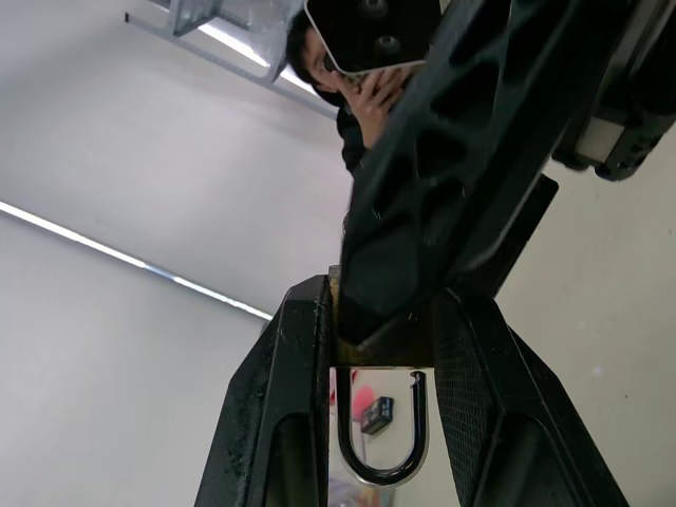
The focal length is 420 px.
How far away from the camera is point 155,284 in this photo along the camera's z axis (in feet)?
3.016

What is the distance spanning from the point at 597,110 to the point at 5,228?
3.605 ft

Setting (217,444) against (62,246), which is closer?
(217,444)

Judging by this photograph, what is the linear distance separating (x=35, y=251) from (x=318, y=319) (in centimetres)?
102.2

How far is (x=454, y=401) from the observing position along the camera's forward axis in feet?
0.250

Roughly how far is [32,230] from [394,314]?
1.060 meters

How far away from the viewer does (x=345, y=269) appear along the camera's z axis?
8.2 centimetres

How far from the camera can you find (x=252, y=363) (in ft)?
0.223

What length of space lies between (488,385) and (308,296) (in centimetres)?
3.4

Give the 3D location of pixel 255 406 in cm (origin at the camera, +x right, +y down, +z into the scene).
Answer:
(-1.2, 2.2, 6.1)

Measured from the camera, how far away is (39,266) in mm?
855

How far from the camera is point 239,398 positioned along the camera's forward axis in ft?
0.205

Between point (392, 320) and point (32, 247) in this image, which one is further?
point (32, 247)

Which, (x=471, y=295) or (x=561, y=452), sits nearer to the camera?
(x=561, y=452)

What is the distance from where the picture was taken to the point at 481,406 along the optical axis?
64mm

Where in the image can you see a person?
(364, 91)

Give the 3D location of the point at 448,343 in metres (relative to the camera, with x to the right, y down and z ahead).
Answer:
(0.020, 0.016, 0.077)

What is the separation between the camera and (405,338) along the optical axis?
0.273 feet
